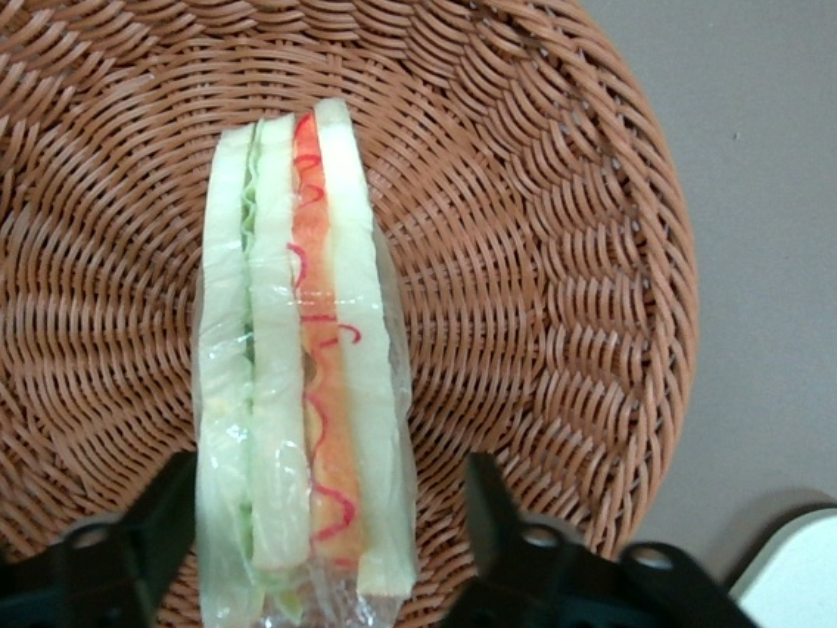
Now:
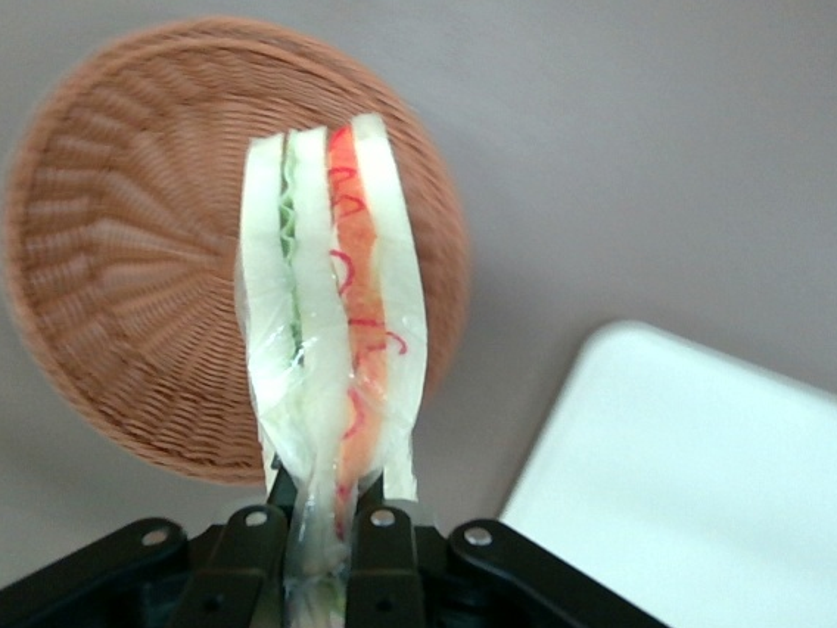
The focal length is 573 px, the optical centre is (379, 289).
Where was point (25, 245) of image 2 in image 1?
out of view
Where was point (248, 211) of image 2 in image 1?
moved
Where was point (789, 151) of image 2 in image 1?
out of view
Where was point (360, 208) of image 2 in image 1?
moved
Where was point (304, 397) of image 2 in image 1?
moved
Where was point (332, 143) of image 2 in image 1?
moved
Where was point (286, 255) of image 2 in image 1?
moved
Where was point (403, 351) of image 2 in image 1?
moved
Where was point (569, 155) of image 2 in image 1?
[810, 243]
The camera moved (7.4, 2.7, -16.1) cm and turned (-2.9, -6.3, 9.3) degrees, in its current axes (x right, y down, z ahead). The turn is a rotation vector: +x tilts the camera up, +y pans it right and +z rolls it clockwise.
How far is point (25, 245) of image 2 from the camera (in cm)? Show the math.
Same point in image 1: out of view, so can't triangulate
Estimated depth ≈ 36.2 cm
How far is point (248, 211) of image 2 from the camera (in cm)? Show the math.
Same point in image 1: it moved, so can't triangulate
Estimated depth ≈ 15.5 cm
